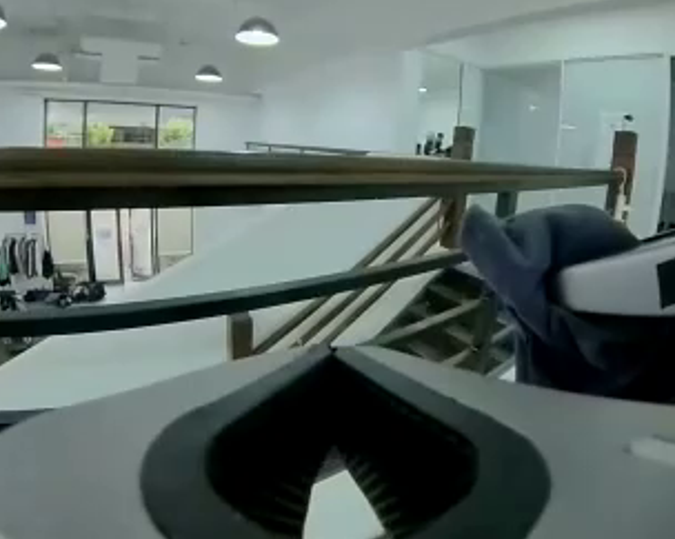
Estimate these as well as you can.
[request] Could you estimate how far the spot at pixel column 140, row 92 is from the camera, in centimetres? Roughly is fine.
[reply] 608 centimetres
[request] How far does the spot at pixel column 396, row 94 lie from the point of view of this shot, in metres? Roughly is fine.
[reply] 3.52 metres
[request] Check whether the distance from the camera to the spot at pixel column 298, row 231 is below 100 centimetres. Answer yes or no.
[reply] no
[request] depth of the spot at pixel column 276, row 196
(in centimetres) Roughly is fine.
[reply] 46 centimetres
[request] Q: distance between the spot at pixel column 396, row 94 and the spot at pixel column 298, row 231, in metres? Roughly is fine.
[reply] 2.39 metres
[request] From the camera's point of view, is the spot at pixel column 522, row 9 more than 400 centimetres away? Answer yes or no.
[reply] no
